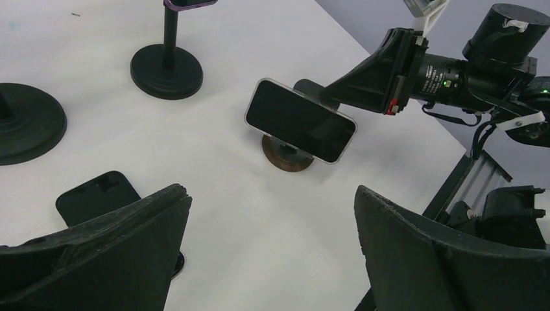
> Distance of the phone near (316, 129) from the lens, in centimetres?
Approximately 38.8 centimetres.
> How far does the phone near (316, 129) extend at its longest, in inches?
It comes to about 5.7 inches.
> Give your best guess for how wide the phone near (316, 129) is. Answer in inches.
My estimate is 2.8 inches.
